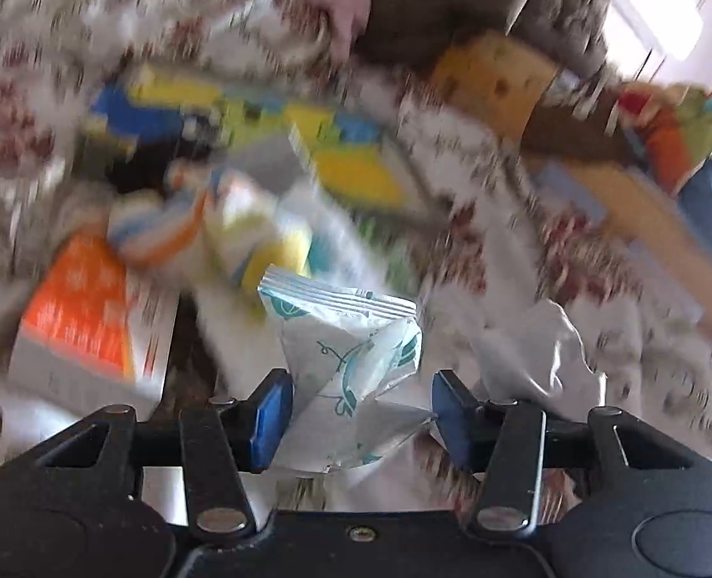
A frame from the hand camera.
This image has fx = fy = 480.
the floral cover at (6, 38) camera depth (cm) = 37.5
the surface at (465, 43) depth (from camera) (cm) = 78.8
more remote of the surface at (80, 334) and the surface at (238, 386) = surface at (238, 386)
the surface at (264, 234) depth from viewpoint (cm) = 23.8
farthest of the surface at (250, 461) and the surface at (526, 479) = surface at (250, 461)
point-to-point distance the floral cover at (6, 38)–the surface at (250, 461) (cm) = 56.3
